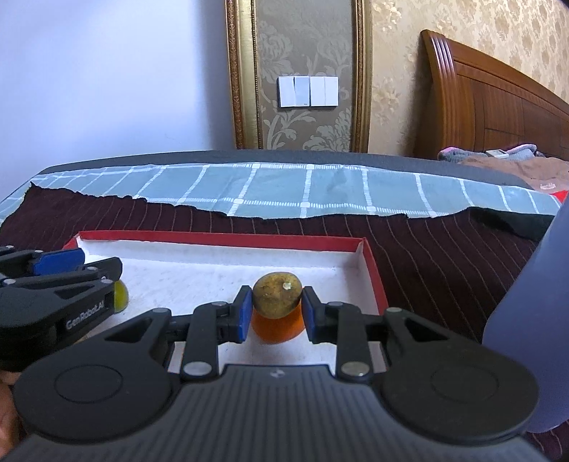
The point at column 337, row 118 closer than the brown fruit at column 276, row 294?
No.
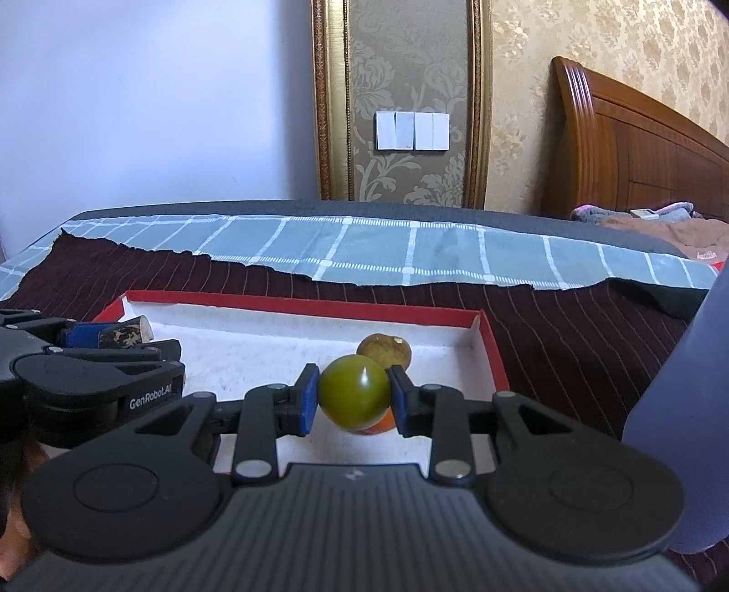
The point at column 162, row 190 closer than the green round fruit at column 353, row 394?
No.
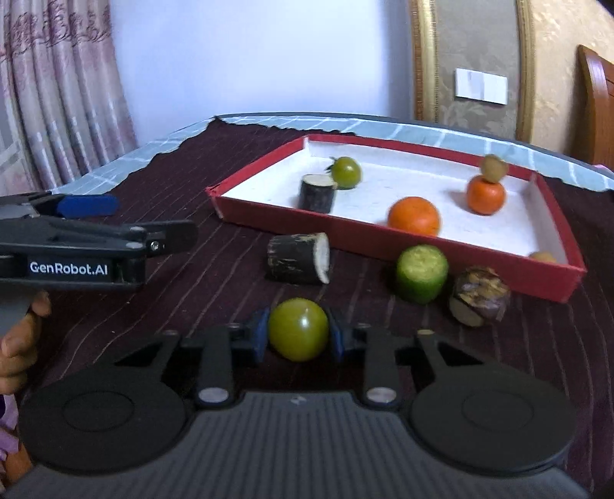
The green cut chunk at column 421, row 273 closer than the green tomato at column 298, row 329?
No.
